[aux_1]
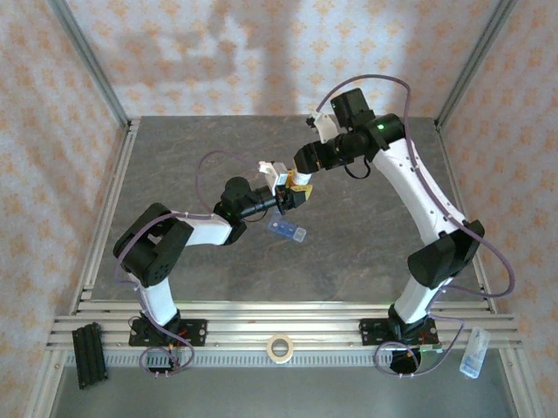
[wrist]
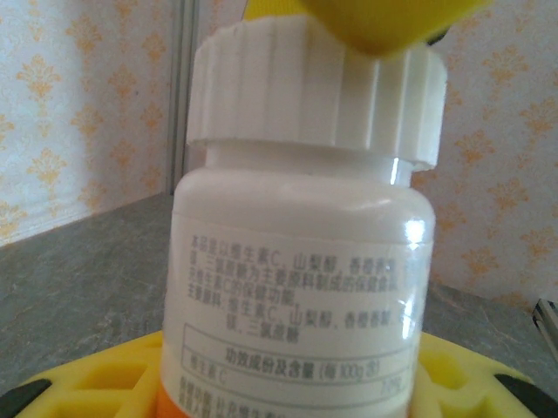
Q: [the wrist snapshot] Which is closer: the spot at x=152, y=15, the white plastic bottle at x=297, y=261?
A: white plastic bottle at x=297, y=261
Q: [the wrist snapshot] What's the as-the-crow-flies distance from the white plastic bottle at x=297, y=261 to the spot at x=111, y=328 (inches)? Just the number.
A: 14.9
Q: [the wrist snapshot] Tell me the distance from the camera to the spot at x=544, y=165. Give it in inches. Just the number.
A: 20.3
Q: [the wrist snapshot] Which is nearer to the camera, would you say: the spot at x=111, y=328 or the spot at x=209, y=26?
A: spot at x=111, y=328
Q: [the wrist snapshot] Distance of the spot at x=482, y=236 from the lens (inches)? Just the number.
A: 22.6
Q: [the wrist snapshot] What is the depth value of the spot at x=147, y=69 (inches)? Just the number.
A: 24.4
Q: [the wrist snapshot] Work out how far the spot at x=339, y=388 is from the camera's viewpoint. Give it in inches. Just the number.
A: 2.0
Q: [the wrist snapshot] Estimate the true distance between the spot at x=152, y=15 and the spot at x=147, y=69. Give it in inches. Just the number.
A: 3.6
